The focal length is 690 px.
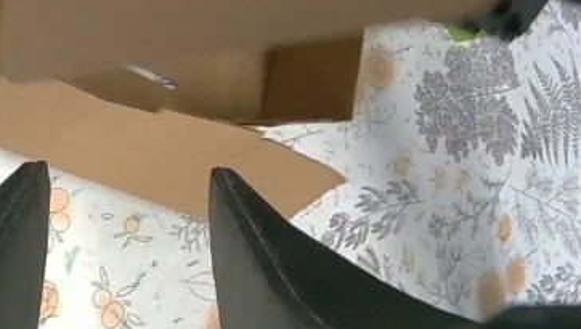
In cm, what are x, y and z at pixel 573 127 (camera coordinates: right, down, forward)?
(25.0, -3.6, 69.0)

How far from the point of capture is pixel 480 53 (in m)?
0.575

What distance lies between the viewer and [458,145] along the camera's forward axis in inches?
21.36

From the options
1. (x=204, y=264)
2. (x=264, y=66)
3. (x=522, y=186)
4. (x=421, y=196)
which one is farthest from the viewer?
(x=522, y=186)

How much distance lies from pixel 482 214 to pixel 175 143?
1.155ft

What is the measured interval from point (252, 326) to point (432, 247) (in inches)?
16.73

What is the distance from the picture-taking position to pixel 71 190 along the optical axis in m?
0.298

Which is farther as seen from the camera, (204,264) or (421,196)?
(421,196)

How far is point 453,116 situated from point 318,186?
0.784ft

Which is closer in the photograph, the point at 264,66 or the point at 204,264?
the point at 204,264

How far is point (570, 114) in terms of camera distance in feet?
2.245

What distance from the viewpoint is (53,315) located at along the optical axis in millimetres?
290

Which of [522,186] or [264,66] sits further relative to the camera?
[522,186]

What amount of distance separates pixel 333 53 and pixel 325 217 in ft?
0.362

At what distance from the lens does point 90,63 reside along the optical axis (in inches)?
6.87

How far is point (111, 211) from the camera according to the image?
316 mm

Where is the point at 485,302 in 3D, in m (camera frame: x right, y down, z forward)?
(0.136, 0.098, 0.555)

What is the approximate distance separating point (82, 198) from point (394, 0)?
0.675 feet

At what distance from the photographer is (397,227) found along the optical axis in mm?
480

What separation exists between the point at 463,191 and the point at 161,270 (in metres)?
0.279

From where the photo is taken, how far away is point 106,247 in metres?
0.313

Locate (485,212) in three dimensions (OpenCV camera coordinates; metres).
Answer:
(0.141, 0.034, 0.564)

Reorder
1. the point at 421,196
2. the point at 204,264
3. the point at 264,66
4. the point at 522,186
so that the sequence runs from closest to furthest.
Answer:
the point at 204,264
the point at 264,66
the point at 421,196
the point at 522,186
